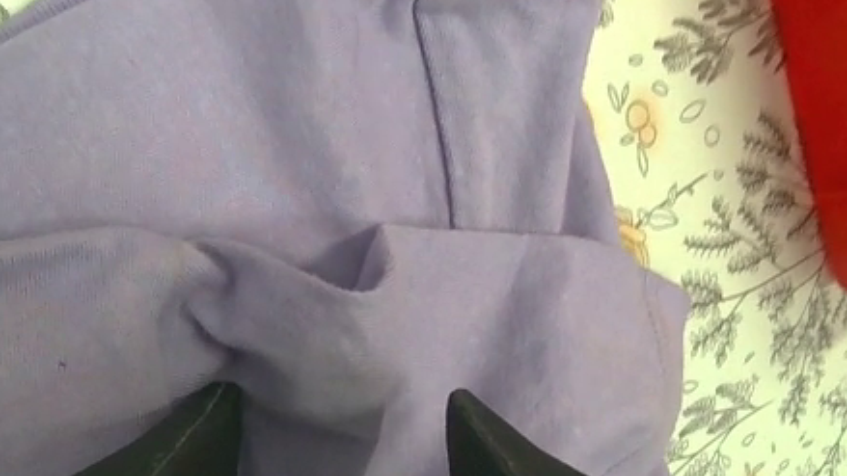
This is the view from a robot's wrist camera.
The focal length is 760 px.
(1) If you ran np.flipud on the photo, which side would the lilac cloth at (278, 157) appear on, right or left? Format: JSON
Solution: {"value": "left"}
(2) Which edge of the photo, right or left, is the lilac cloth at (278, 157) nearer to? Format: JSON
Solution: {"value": "left"}
